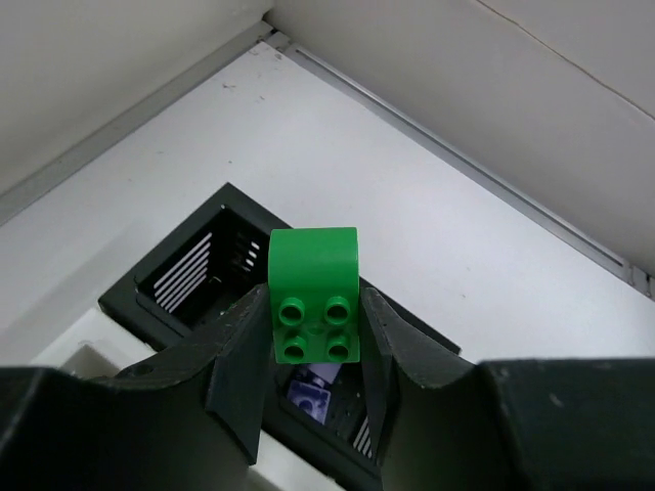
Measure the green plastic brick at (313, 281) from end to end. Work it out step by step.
Physical span ~ 4.9 cm
Edges: (312, 229), (315, 362)
Apparent span = sqrt((315 - 312)**2 + (362 - 229)**2) = 133 px
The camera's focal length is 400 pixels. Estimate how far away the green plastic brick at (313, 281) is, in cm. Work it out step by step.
Depth = focal length * physical span / apparent span = 400 * 4.9 / 133 = 14.7 cm
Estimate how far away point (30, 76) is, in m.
0.32
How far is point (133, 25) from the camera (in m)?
0.38
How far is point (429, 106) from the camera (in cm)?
59.4
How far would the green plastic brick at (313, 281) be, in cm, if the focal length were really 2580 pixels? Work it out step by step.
Depth = focal length * physical span / apparent span = 2580 * 4.9 / 133 = 95.1 cm
